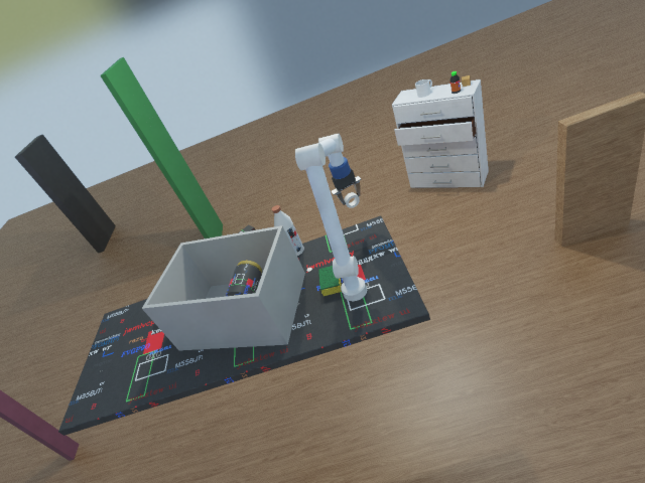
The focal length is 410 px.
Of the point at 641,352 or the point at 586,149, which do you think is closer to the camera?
the point at 641,352

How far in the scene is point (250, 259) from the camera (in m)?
1.411

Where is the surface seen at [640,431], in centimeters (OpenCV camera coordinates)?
(117.0, 70.4, 158.2)

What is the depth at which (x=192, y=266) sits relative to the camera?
1.454 metres

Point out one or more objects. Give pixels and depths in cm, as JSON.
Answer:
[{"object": "jar", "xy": [245, 279], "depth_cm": 120.5}, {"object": "bottle", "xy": [288, 227], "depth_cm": 144.9}, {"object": "sponge", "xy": [329, 281], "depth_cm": 131.5}]

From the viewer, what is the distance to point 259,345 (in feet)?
4.071

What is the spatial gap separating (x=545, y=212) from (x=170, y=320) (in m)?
2.301

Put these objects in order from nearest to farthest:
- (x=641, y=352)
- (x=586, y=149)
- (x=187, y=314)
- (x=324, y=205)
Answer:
(x=324, y=205), (x=187, y=314), (x=641, y=352), (x=586, y=149)

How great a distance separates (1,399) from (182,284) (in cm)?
139.6

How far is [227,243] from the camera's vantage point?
137.5 centimetres

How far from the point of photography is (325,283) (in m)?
1.313

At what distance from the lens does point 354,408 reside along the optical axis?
1.978 m

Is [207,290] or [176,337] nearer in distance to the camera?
[176,337]

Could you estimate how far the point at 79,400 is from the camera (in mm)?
1301

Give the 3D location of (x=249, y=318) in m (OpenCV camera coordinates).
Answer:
(-0.212, 0.222, 1.155)

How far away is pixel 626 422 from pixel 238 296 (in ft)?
5.131

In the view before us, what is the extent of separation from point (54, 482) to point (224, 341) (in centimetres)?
179.7

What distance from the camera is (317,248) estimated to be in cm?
152.1
